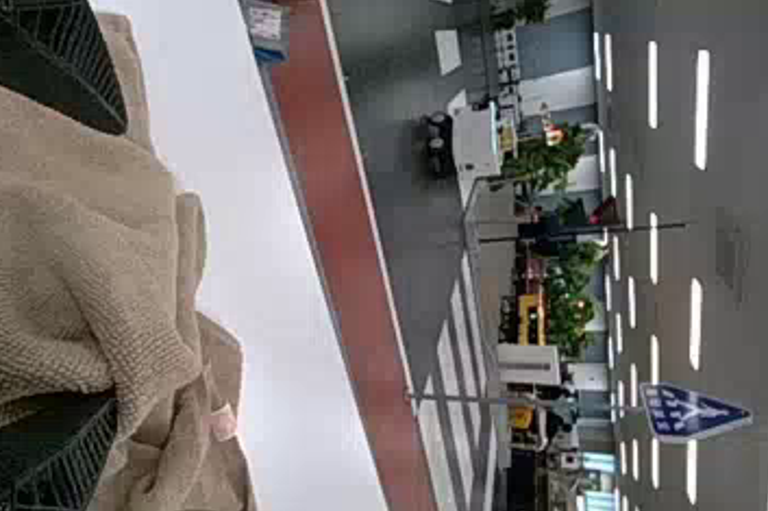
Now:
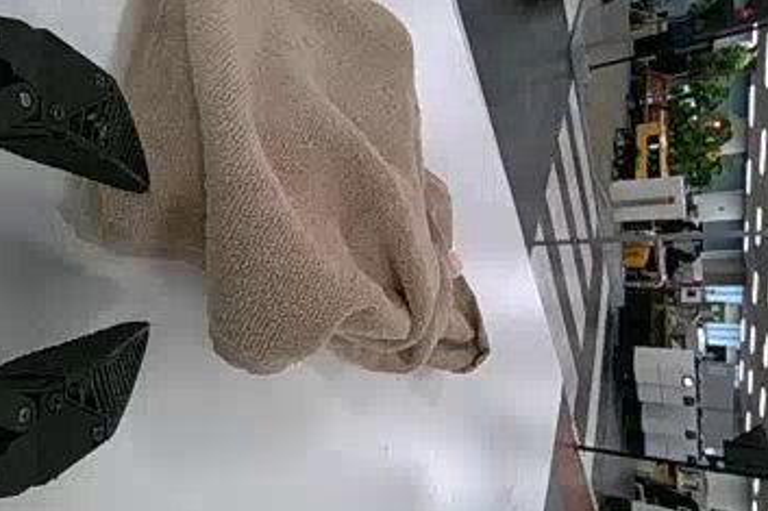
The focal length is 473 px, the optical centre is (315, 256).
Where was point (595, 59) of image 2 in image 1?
[483, 234]
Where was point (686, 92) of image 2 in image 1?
[558, 273]
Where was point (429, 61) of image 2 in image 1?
[248, 220]
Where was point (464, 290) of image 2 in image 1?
[237, 453]
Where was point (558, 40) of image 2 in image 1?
[453, 214]
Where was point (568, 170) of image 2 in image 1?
[460, 329]
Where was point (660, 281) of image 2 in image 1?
[541, 444]
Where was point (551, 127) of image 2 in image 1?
[445, 288]
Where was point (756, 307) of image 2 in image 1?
[625, 479]
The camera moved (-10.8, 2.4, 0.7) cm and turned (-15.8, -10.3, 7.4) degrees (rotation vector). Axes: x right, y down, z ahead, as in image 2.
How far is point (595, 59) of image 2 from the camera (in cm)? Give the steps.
Same point in image 1: (483, 234)
Lens distortion: small
Corrected for the turn = (483, 234) rotated by (15.8, 10.3, -7.4) degrees = (587, 58)
Disparity in x = 587 − 595 = -8 px, too small to triangulate
Depth ≈ 646.9 cm
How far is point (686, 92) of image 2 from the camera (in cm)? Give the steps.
Same point in image 1: (558, 273)
Lens distortion: small
Corrected for the turn = (558, 273) rotated by (15.8, 10.3, -7.4) degrees = (682, 90)
Disparity in x = 682 − 686 = -4 px, too small to triangulate
Depth ≈ 917.8 cm
